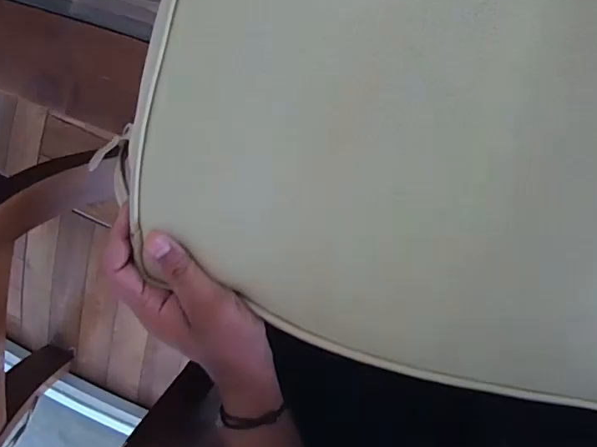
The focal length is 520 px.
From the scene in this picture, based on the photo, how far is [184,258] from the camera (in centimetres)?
30.5

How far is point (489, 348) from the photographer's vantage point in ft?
0.961

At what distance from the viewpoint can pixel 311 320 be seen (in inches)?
12.31

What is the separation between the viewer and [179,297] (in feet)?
1.012

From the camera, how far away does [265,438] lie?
0.338 meters

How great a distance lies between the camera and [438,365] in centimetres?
30.4

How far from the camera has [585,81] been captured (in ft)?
0.758

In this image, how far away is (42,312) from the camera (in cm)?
109.5

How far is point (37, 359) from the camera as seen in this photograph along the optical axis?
100.6 cm
